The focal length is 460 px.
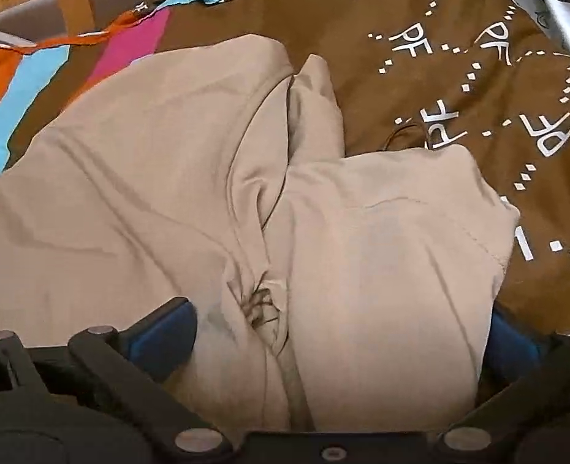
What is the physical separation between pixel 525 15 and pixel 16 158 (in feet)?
1.448

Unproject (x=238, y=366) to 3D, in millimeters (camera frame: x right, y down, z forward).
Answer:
(-12, 34, 113)

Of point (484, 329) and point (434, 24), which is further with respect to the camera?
point (434, 24)

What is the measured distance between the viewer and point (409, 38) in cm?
28.7

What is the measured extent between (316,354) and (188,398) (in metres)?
0.037

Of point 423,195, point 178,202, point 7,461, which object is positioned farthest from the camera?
point 178,202

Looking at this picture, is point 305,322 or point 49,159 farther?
point 49,159

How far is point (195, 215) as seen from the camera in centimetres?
15.3

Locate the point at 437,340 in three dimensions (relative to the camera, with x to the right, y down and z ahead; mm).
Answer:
(36, 26, 102)

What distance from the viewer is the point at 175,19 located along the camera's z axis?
1.560 feet

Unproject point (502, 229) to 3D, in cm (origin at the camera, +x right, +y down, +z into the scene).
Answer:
(6.3, 0.0, 12.3)

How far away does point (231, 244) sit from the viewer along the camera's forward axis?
0.464 ft

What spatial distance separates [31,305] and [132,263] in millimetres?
40

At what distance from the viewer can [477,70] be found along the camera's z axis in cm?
23.5

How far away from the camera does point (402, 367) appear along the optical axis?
0.102m

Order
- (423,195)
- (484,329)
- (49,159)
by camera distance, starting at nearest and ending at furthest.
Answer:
(484,329)
(423,195)
(49,159)

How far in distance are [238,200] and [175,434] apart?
0.102m

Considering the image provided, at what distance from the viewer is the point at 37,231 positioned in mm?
159

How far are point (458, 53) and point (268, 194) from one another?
7.33 inches

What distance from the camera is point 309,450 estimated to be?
0.056 metres

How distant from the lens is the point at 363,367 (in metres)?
0.104

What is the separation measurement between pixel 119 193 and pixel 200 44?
0.969 ft

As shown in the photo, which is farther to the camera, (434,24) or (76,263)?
(434,24)
